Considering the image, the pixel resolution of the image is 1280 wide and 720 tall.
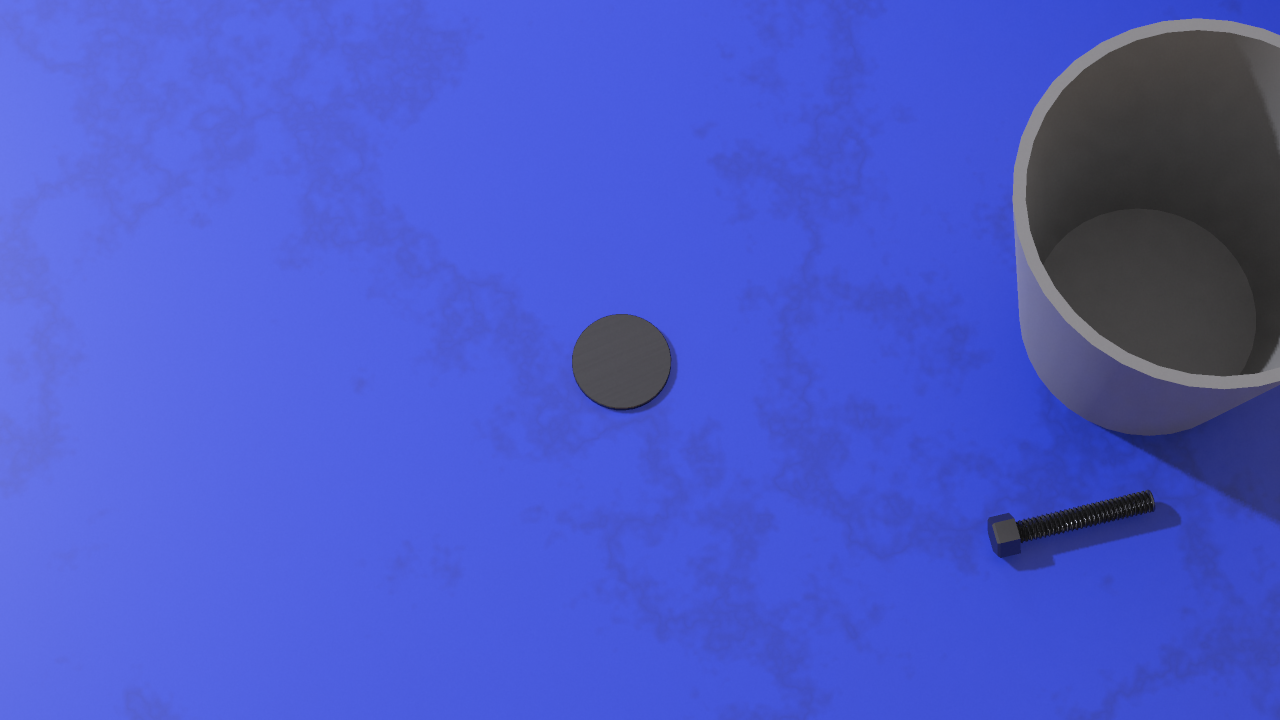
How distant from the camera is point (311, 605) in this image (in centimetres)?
67.3

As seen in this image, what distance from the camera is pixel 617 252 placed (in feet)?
2.303

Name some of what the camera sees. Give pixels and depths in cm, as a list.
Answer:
- coin (621,362): 69.1 cm

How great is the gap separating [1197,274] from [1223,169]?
0.033m

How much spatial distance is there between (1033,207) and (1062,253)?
0.052m

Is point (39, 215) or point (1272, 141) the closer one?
point (1272, 141)

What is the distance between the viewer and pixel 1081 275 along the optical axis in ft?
2.285

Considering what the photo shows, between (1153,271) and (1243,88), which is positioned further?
(1153,271)

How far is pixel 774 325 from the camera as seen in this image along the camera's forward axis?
27.40 inches

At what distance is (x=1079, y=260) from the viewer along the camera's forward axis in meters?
0.698

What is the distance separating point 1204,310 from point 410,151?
21.1 centimetres

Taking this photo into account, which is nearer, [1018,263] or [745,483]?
[1018,263]

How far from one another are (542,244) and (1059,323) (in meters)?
0.151

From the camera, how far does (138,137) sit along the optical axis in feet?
2.332

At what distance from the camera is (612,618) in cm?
67.2

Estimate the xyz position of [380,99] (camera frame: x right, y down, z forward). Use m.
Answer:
(-0.069, -0.069, 0.714)

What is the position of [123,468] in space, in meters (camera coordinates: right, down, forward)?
(-0.131, 0.028, 0.683)

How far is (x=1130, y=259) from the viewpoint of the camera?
2.290 feet
